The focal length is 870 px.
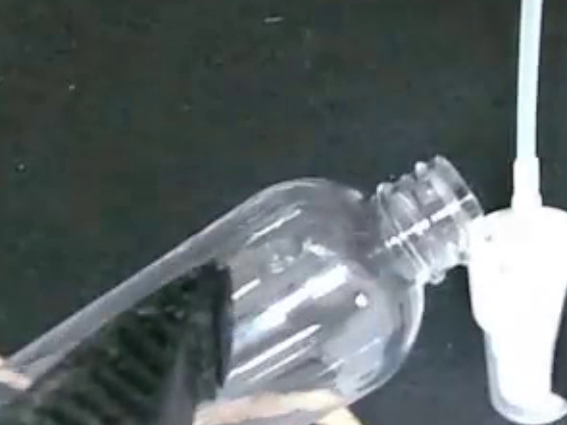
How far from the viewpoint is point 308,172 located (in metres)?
0.171

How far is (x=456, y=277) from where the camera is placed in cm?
18.1

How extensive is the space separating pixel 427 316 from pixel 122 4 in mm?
89

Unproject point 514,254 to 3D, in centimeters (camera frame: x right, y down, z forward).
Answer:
(4.1, 0.8, 15.6)

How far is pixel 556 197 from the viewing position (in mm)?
170

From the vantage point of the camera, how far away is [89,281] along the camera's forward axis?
0.187 metres

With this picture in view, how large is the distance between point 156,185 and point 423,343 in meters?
0.067

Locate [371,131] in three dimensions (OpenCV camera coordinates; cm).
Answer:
(1.7, -1.5, 16.6)

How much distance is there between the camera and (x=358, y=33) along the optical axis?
156 millimetres

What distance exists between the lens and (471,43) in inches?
6.14

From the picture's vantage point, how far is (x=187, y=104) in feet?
0.543

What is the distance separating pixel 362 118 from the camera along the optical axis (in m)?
0.164

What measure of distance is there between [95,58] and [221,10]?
0.026 meters

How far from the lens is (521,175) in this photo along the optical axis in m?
0.163

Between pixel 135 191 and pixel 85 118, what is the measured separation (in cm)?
1.8

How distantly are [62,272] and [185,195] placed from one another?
0.033 metres

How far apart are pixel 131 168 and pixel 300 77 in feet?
0.128

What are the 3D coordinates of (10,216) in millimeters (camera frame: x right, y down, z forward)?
(-56, 1, 180)
